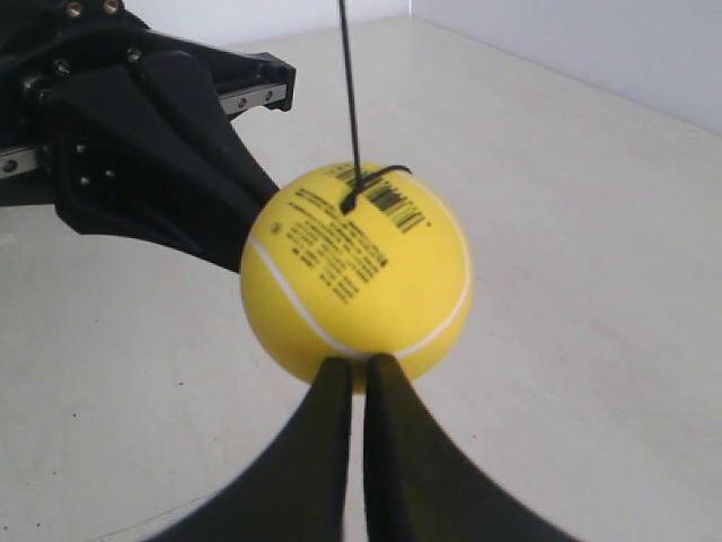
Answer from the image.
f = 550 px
**What movement along the gripper's own three axes takes its tips to the ball? (in metres) Positive means right and up and forward.**
[0.001, 0.025, 0.004]

